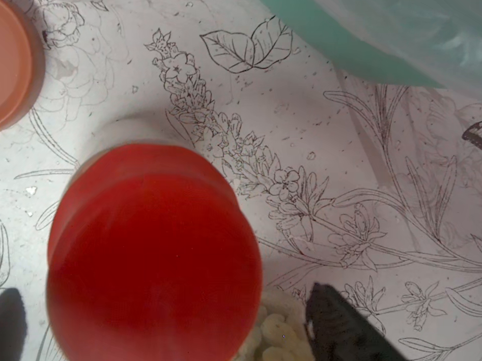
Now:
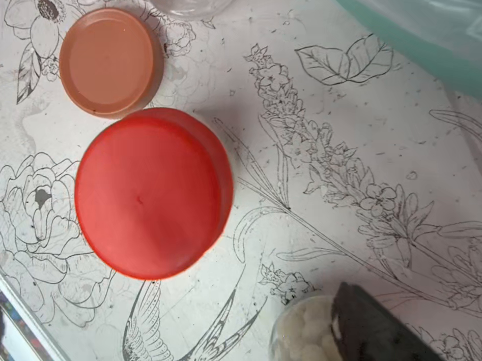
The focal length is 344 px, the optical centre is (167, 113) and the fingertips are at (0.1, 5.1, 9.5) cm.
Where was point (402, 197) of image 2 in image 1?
[304, 178]
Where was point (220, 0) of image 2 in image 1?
out of view
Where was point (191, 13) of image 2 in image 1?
out of view
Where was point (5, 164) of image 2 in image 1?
out of view
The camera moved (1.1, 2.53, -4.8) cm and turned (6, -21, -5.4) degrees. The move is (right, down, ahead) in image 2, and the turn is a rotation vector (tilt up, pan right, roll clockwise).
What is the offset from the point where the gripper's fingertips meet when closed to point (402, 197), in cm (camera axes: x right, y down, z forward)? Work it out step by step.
Same point in image 1: (304, 178)
Lens distortion: small
With the camera's turn undone = (304, 178) rotated by (-6, 21, 5.4) degrees = (481, 263)
Parallax in x = 481 - 402 = 79 px
Pixels from centre = 481 - 167 = 314 px
Depth = (focal length · move right - pixels from centre · move ahead) / parallax = (344 · 1.1 - 314 · (-4.8)) / 79 = (378.4 - (-1507.2)) / 79 = 1885.6 / 79 = 23.9 cm
Right of the camera ≈ 16.4 cm
Down from the camera ≈ 5.4 cm
Offset = (right, down, depth) - fingertips = (16.4, 5.4, 23.9) - (0.1, 5.1, 9.5) = (16.3, 0.3, 14.4) cm
Would the fingertips close on that exact spot? no
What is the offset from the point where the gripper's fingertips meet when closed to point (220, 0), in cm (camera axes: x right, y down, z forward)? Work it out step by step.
Same point in image 1: out of view, so can't triangulate
Estimated depth ≈ 24.3 cm
Right of the camera ≈ 3.8 cm
Down from the camera ≈ -7.5 cm
Offset = (right, down, depth) - fingertips = (3.8, -7.5, 24.3) - (0.1, 5.1, 9.5) = (3.7, -12.6, 14.8) cm
Would the fingertips close on that exact spot? no
